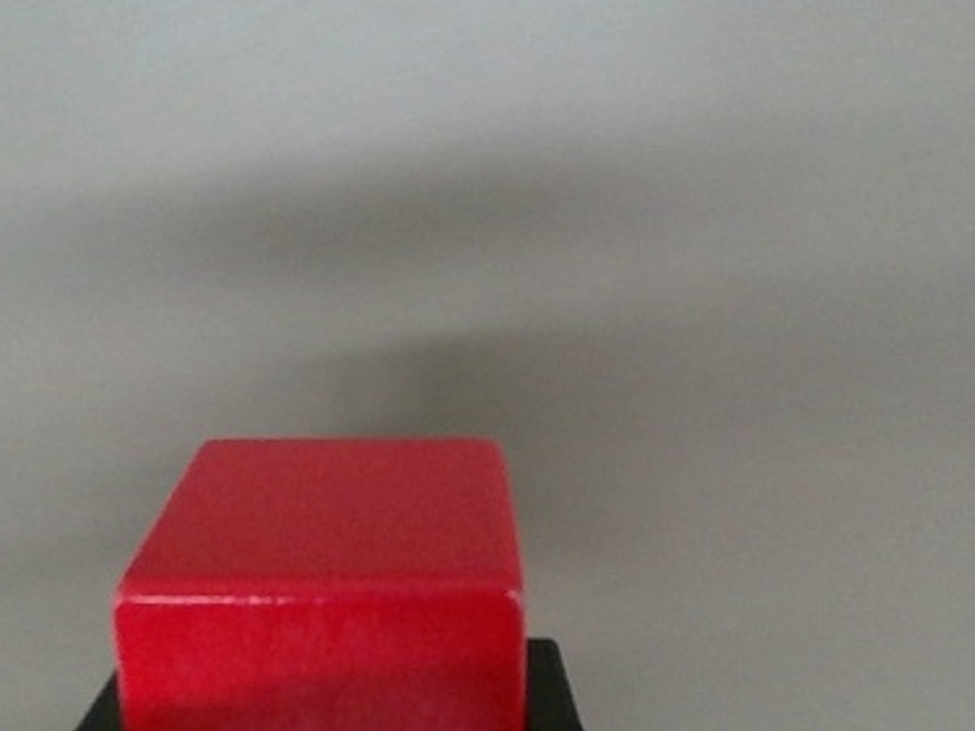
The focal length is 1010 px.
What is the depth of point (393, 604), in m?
0.118
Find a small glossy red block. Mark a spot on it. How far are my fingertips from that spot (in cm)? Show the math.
Where the fingertips would meet: at (340, 691), depth: about 16.4 cm
Small glossy red block: at (318, 612), depth: about 11.8 cm
Ahead = object depth - fingertip depth = 11.8 - 16.4 = -4.6 cm
Right of the fingertips: about 0.0 cm
Down from the fingertips: about -2.7 cm
Distance = sqrt(ahead^2 + right^2 + down^2) = sqrt((-4.6)^2 + 0.0^2 + (-2.7)^2) = 5.3 cm
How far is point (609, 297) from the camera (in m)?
0.286
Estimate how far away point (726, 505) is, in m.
0.301
